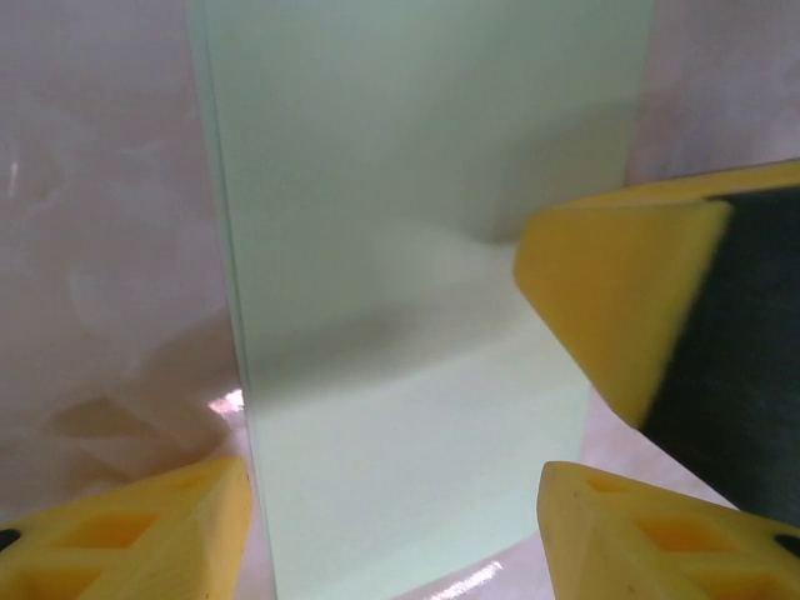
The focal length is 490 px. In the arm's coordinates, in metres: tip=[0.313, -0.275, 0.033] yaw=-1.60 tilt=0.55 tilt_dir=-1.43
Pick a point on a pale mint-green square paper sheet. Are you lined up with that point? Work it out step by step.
Pale mint-green square paper sheet: at (388, 136)
Spot straight below the gripper: (353, 434)
Gap right in the image ≈ 0.008 m
Gap up in the image ≈ 0.061 m
Image right, in the arm's axes = (cos(yaw), sin(yaw)) = (cos(-1.60), sin(-1.60)) = (-0.029, -1.000)
Image up, in the arm's axes = (-sin(yaw), cos(yaw)) = (1.000, -0.029)
Move = gap right × image right + gap up × image up = 0.008 × (-0.029, -1.000) + 0.061 × (1.000, -0.029) = (0.061, -0.010) m
Target = tip + move = (0.313, -0.275) + (0.061, -0.010) = (0.374, -0.285) m
Length of the move = √(0.061² + (-0.010)²) = 0.062 m
Lined up (within 0.02 m)? 0.062 ≥ 0.02, so no
